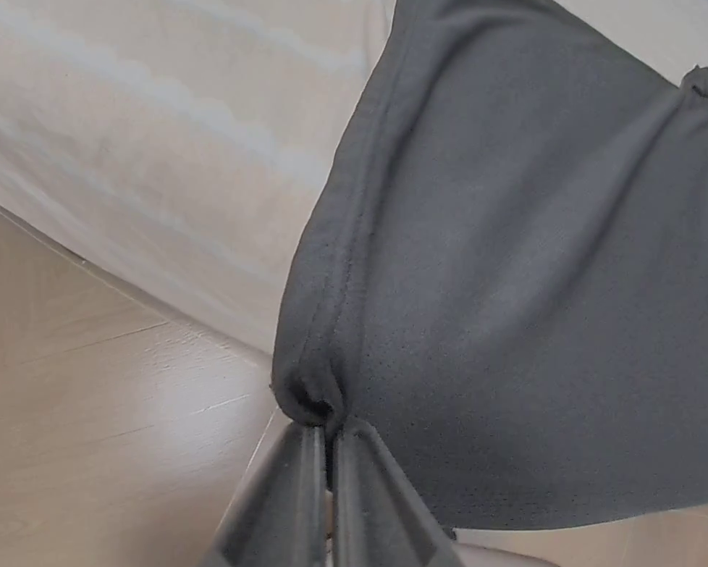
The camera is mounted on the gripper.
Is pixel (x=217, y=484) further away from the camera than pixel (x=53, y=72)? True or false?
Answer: true
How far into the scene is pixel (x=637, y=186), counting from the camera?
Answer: Close to 9.6 inches.
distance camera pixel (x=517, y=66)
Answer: About 9.6 inches from the camera.
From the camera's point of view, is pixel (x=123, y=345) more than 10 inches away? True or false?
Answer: true
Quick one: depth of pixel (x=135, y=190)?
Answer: The depth is 7.7 inches.
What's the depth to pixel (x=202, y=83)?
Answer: Roughly 7.0 inches.
